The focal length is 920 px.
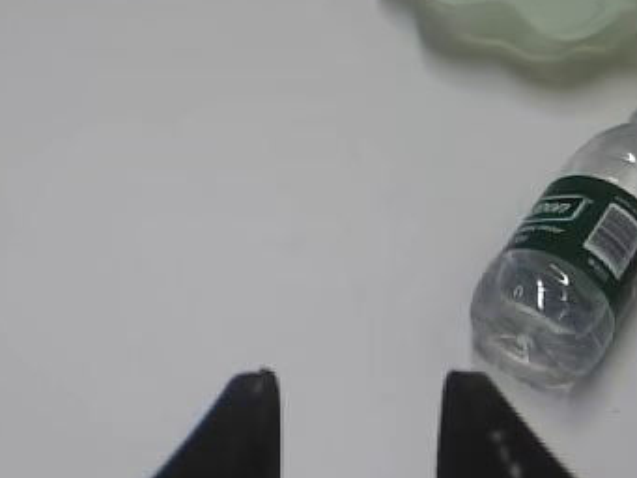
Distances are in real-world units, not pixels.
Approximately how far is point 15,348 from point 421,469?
0.184 meters

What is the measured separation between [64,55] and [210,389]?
258mm

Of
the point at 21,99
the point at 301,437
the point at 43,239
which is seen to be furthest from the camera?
the point at 21,99

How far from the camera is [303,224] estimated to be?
46.0cm

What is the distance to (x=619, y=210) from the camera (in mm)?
393

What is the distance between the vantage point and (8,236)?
45.6 centimetres

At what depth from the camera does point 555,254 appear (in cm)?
37.5

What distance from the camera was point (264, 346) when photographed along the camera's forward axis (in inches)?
16.23

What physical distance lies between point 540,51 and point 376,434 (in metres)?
0.270

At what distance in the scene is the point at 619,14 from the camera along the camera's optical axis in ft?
1.665

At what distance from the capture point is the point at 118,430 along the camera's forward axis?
0.384 metres

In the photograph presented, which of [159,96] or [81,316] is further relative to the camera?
[159,96]

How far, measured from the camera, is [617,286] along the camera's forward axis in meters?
0.377

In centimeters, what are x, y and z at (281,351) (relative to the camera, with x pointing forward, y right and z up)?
(41.0, -1.6, -5.0)

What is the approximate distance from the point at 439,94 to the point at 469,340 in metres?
0.172

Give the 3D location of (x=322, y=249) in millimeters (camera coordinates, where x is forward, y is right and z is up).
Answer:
(450, 2, -5)

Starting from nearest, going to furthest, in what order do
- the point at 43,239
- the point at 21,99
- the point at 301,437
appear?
the point at 301,437 → the point at 43,239 → the point at 21,99

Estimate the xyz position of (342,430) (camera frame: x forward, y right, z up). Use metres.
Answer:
(0.384, 0.010, -0.079)

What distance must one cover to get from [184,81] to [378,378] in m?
0.230

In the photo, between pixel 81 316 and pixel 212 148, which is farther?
pixel 212 148

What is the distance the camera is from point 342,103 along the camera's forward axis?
523 millimetres

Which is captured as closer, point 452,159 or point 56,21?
point 452,159

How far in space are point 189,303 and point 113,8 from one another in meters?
0.248
